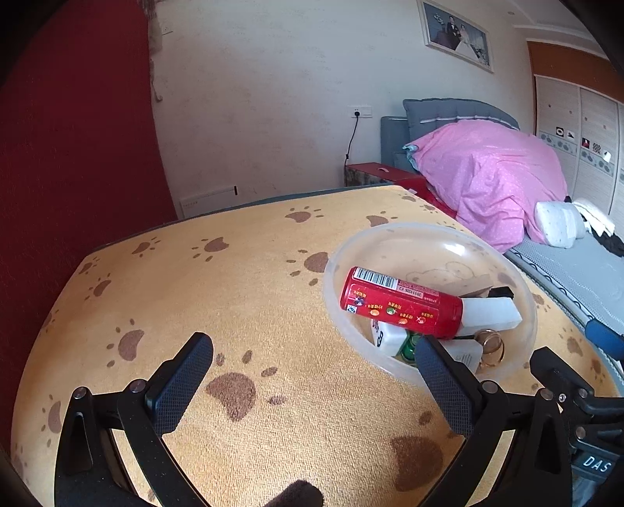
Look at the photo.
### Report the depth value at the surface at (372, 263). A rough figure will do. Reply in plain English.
About 284 millimetres from the camera.

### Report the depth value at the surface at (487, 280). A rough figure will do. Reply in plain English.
About 192 millimetres from the camera.

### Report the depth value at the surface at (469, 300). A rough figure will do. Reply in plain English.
About 172 millimetres from the camera.

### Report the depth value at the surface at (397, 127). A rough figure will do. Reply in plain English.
About 1453 millimetres from the camera.

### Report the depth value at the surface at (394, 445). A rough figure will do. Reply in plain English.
About 122 millimetres from the camera.

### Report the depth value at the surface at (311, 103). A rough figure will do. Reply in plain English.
About 1335 millimetres from the camera.

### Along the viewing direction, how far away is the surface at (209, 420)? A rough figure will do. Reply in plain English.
Around 142 millimetres.

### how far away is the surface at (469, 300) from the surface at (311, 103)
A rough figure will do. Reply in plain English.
roughly 1602 millimetres

